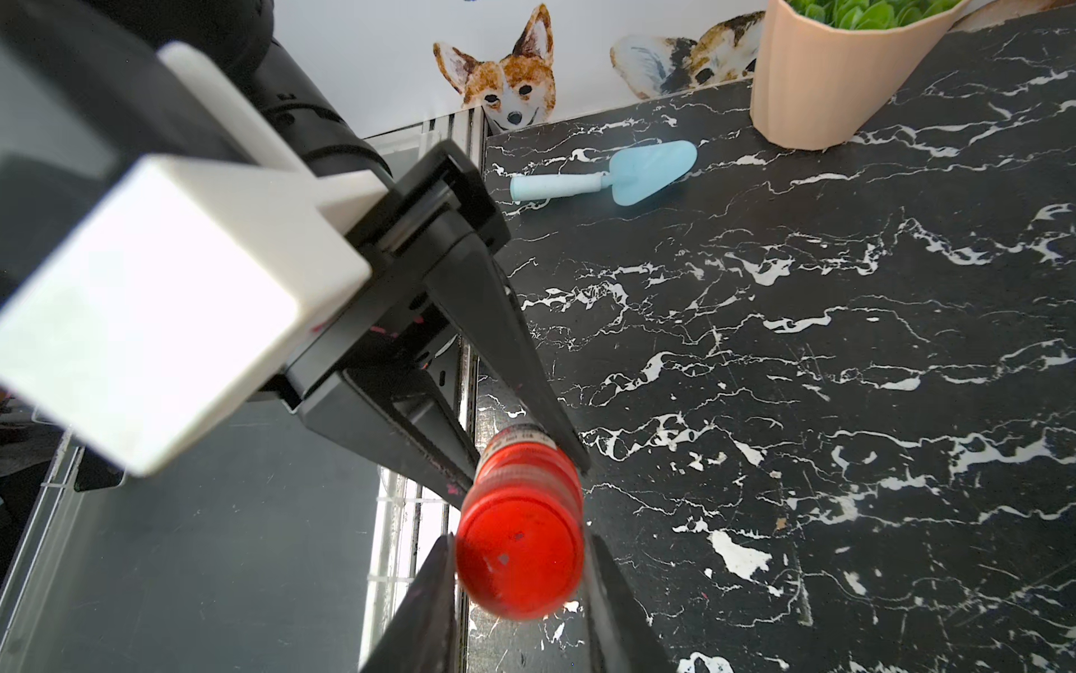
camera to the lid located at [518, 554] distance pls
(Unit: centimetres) 9
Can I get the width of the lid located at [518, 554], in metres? 0.03
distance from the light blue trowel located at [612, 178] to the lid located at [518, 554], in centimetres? 41
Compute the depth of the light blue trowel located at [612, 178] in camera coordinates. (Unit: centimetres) 42
